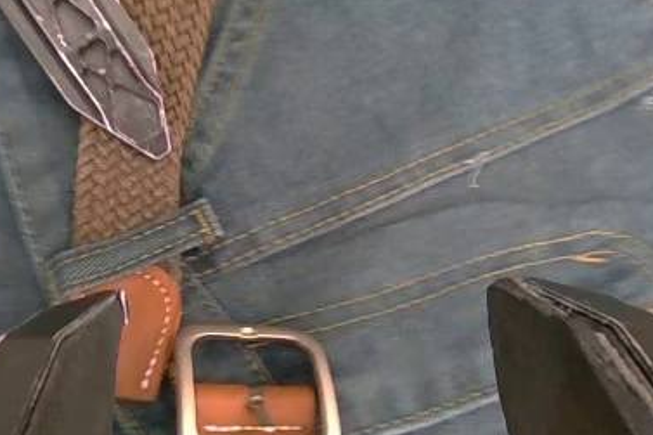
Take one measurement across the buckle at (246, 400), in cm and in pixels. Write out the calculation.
Actual size ≈ 3.6 cm
Opposite edges: (178, 403), (337, 398)
Size in the image = √((337 − 178)² + (403 − 398)²) = 159 px
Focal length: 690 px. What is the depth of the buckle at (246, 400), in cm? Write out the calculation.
Depth = focal length × actual size / size in the image = 690 × 3.6 / 159 = 15.6 cm
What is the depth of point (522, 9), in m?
0.24
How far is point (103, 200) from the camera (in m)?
0.19
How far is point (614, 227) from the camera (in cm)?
21.1
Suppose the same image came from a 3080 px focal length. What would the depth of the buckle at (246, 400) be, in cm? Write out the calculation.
Depth = focal length × actual size / size in the image = 3080 × 3.6 / 159 = 69.7 cm
